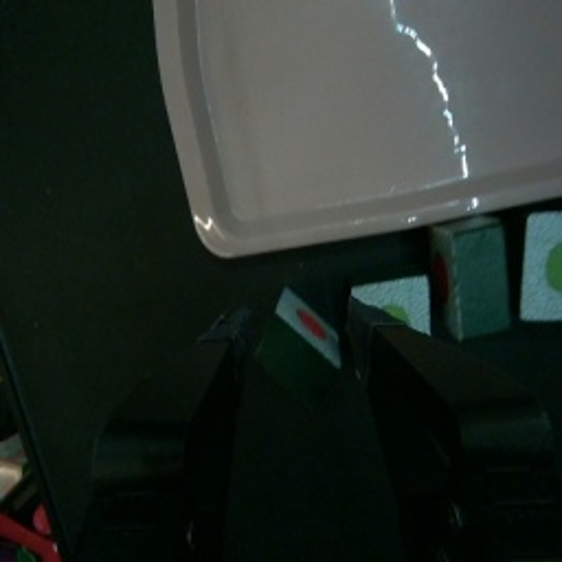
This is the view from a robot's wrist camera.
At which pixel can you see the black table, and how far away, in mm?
<88, 264>, 211 mm
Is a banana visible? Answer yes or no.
no
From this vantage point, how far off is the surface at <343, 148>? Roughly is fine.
185 mm
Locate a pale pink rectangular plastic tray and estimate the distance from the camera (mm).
<330, 99>, 184 mm
